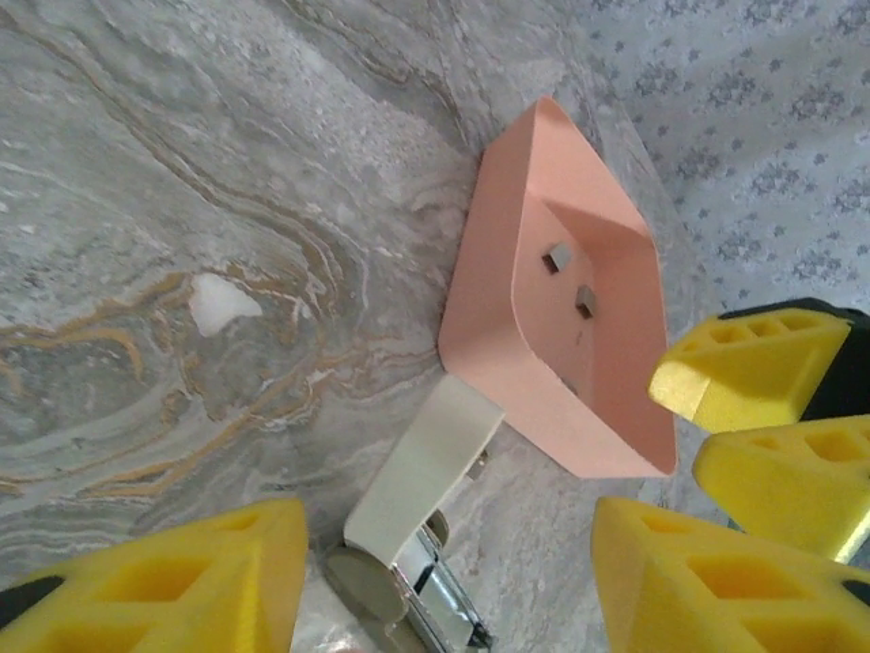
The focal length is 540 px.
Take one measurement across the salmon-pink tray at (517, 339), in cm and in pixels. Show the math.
Physical size: about 18.0 cm
Opposite edges: (533, 106), (563, 466)
Apparent size = sqrt((563 - 533)^2 + (466 - 106)^2) = 361 px
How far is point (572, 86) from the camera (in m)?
0.483
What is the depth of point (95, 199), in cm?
13.8
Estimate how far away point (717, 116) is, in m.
0.612
